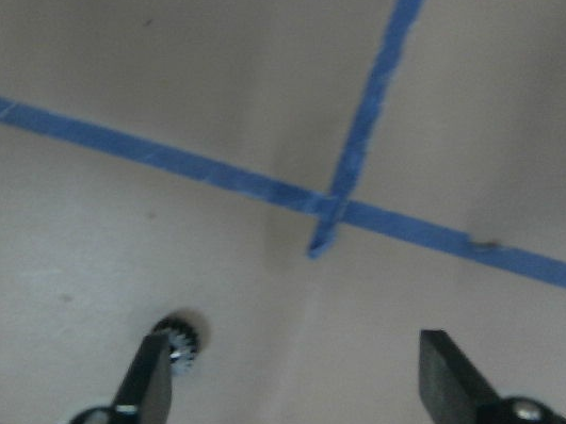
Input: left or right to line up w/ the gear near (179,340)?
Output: left
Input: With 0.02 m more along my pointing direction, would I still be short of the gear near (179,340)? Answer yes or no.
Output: yes
